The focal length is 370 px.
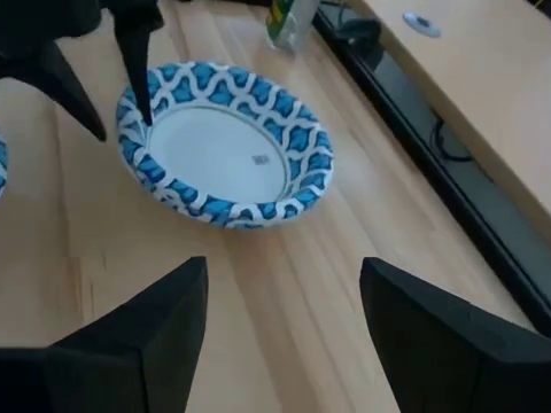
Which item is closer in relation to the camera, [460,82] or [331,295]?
[331,295]

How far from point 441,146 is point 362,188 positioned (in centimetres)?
15.6

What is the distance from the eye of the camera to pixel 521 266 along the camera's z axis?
39.5 centimetres

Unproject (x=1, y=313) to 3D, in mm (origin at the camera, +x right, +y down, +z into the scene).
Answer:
(-165, 65, 210)

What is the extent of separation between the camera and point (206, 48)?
46.1 centimetres

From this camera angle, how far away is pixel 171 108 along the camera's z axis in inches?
13.09

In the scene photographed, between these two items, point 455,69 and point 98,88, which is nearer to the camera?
point 98,88

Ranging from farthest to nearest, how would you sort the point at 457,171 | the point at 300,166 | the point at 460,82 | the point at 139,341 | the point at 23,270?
1. the point at 460,82
2. the point at 457,171
3. the point at 300,166
4. the point at 23,270
5. the point at 139,341

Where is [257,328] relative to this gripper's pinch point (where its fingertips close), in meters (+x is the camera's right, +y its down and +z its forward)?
(-0.015, 0.068, 0.156)

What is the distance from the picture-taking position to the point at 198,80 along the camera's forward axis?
34.4 centimetres

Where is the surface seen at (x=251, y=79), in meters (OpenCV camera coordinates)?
(-0.023, -0.122, 0.357)

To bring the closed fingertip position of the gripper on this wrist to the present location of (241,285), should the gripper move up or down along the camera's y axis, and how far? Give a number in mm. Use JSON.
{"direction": "down", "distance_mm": 41}

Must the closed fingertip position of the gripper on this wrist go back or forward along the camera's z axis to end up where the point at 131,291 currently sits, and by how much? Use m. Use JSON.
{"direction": "forward", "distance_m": 0.138}

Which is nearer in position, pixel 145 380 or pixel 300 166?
pixel 145 380

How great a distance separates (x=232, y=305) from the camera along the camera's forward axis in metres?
0.27

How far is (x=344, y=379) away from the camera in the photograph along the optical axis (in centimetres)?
26.8

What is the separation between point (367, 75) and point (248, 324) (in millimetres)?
410

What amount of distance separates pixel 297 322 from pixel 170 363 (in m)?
0.22

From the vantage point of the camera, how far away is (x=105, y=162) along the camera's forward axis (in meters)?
0.30

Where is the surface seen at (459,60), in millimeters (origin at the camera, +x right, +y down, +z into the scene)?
(307, -245, 646)

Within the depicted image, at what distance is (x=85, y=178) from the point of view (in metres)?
0.29

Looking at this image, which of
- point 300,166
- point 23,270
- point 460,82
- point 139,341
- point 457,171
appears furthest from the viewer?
point 460,82

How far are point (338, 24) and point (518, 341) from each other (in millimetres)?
608

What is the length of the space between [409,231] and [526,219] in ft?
0.56

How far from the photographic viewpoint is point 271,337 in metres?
0.27

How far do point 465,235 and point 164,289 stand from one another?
408 millimetres

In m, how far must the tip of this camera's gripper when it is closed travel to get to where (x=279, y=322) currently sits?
0.18
